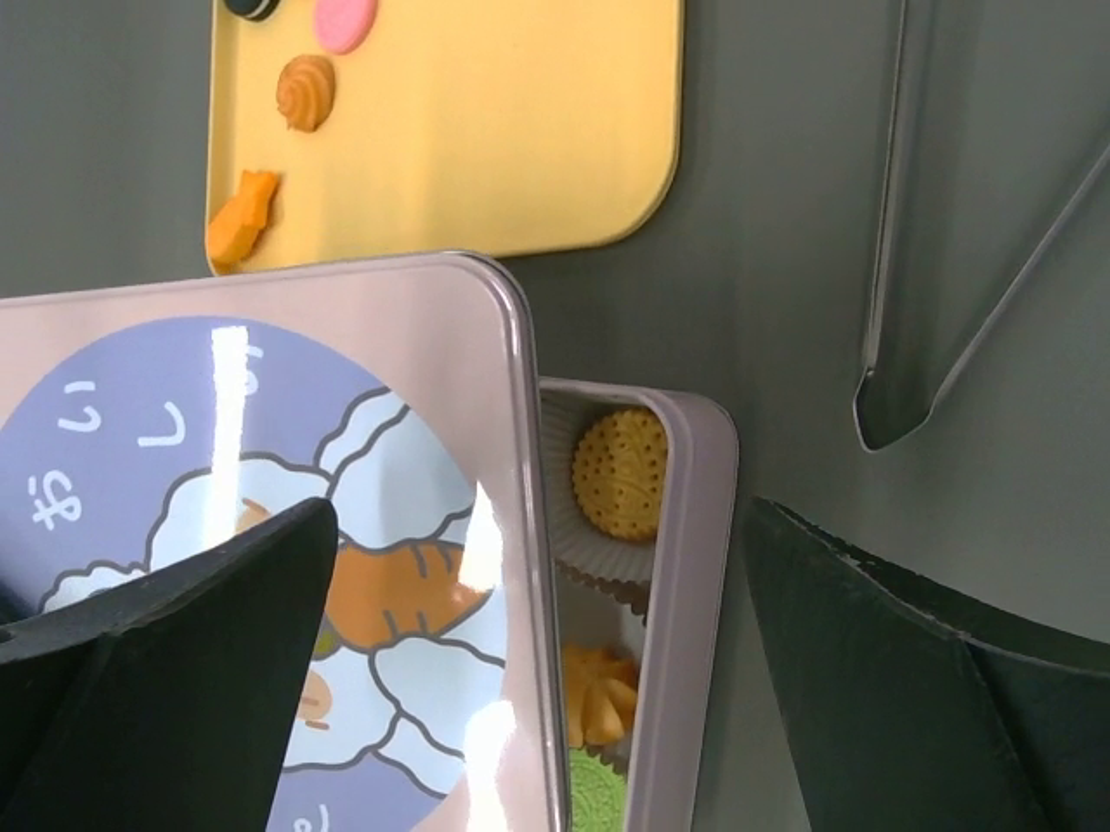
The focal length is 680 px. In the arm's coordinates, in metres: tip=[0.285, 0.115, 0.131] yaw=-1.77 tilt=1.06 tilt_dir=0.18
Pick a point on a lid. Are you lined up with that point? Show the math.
Lid: pixel (176, 411)
Going straight down, the gripper lands at: (541, 513)
Error right in the image ≈ -0.089 m
Error up in the image ≈ 0.024 m
Image right, in the arm's axes = (cos(yaw), sin(yaw)) = (cos(-1.77), sin(-1.77)) = (-0.198, -0.980)
Image up, in the arm's axes = (-sin(yaw), cos(yaw)) = (0.980, -0.198)
Move = error right × image right + error up × image up = -0.089 × (-0.198, -0.980) + 0.024 × (0.980, -0.198) = (0.041, 0.082) m
Goal = tip + move = (0.285, 0.115) + (0.041, 0.082) = (0.326, 0.197) m
Length of the move = √(0.041² + 0.082²) = 0.092 m
Lined up (within 0.02 m)? 0.092 ≥ 0.02, so no
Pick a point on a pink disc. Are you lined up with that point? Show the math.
Pink disc: pixel (340, 33)
Going straight down, the gripper lands at: (541, 513)
Error right in the image ≈ -0.196 m
Error up in the image ≈ 0.239 m
Image right, in the arm's axes = (cos(yaw), sin(yaw)) = (cos(-1.77), sin(-1.77)) = (-0.198, -0.980)
Image up, in the arm's axes = (-sin(yaw), cos(yaw)) = (0.980, -0.198)
Move = error right × image right + error up × image up = -0.196 × (-0.198, -0.980) + 0.239 × (0.980, -0.198) = (0.273, 0.145) m
Goal = tip + move = (0.285, 0.115) + (0.273, 0.145) = (0.558, 0.260) m
Length of the move = √(0.273² + 0.145²) = 0.309 m
Lined up (within 0.02 m)? 0.309 ≥ 0.02, so no
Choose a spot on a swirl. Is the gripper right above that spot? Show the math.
Swirl: pixel (306, 82)
Going straight down, the gripper lands at: (541, 513)
Error right in the image ≈ -0.217 m
Error up in the image ≈ 0.217 m
Image right, in the arm's axes = (cos(yaw), sin(yaw)) = (cos(-1.77), sin(-1.77)) = (-0.198, -0.980)
Image up, in the arm's axes = (-sin(yaw), cos(yaw)) = (0.980, -0.198)
Move = error right × image right + error up × image up = -0.217 × (-0.198, -0.980) + 0.217 × (0.980, -0.198) = (0.256, 0.170) m
Goal = tip + move = (0.285, 0.115) + (0.256, 0.170) = (0.541, 0.285) m
Length of the move = √(0.256² + 0.170²) = 0.307 m
Lined up (within 0.02 m)? 0.307 ≥ 0.02, so no
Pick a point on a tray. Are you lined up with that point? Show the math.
Tray: pixel (495, 125)
Going straight down, the gripper lands at: (541, 513)
Error right in the image ≈ -0.100 m
Error up in the image ≈ 0.166 m
Image right, in the arm's axes = (cos(yaw), sin(yaw)) = (cos(-1.77), sin(-1.77)) = (-0.198, -0.980)
Image up, in the arm's axes = (-sin(yaw), cos(yaw)) = (0.980, -0.198)
Move = error right × image right + error up × image up = -0.100 × (-0.198, -0.980) + 0.166 × (0.980, -0.198) = (0.182, 0.065) m
Goal = tip + move = (0.285, 0.115) + (0.182, 0.065) = (0.467, 0.180) m
Length of the move = √(0.182² + 0.065²) = 0.193 m
Lined up (within 0.02 m)? 0.193 ≥ 0.02, so no
